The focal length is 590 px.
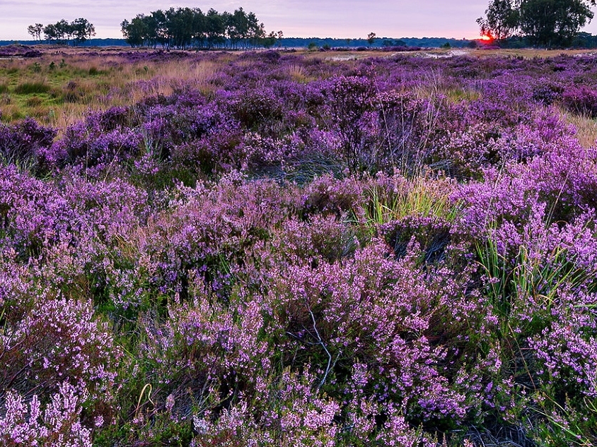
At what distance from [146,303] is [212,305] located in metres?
0.45

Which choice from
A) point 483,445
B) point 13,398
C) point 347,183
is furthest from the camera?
point 347,183

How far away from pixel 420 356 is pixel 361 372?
0.34 metres

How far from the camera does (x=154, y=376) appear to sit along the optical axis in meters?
2.77

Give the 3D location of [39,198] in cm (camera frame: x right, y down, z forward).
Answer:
(-236, -22, 500)

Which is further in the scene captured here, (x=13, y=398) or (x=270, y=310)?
(x=270, y=310)

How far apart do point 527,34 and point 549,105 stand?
76.8 m

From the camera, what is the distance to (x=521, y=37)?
8547 centimetres

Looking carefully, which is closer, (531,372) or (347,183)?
(531,372)

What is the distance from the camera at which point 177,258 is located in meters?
3.88

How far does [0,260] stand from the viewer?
368 centimetres

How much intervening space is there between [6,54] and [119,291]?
62.8 m

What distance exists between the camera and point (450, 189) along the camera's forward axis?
524 centimetres

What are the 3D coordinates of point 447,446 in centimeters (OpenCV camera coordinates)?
(62, 99, 291)

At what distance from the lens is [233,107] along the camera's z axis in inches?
367

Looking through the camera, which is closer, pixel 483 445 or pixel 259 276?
pixel 483 445

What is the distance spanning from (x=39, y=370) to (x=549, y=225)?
3.58m

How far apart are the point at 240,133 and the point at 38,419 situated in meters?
5.66

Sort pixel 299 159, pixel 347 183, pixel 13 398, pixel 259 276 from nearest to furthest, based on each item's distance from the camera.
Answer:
pixel 13 398 < pixel 259 276 < pixel 347 183 < pixel 299 159

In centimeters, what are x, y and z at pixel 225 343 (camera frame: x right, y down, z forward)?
(-37, 58, 287)

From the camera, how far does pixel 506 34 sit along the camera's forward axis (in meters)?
87.1

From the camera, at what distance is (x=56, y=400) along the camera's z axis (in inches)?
84.4

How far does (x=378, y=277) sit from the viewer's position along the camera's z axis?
345 cm
